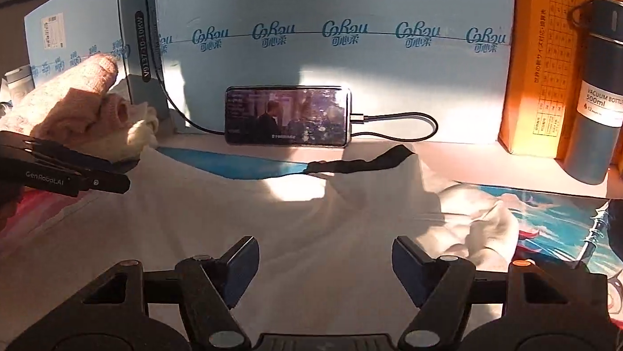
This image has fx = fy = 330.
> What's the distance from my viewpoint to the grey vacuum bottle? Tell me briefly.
It's 281 millimetres away.
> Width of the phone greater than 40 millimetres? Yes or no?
Yes.
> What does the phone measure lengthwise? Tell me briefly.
Roughly 164 millimetres.
